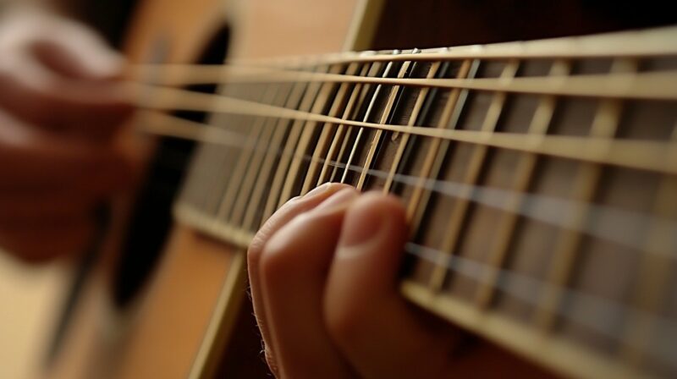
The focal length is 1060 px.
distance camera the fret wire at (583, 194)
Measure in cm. Roughly 14.6 cm
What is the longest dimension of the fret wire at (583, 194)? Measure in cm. Roughly 3.9 cm
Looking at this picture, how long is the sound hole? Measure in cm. Roughly 10.6 cm
